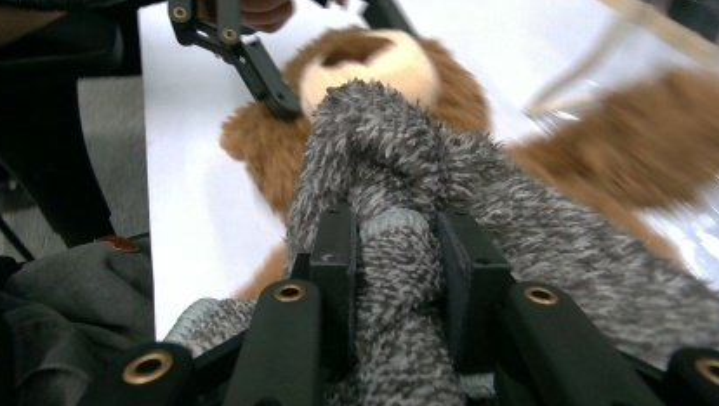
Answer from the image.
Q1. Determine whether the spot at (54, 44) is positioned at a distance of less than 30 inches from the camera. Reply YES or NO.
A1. YES

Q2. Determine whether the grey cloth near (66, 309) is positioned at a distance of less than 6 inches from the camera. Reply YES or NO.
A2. NO

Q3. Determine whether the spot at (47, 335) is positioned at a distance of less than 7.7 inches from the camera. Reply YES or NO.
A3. NO

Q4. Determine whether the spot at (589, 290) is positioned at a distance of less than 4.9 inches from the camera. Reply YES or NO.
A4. YES

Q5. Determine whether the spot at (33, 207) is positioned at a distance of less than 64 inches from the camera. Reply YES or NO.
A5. YES

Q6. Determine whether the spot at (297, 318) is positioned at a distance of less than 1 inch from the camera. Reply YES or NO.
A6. NO

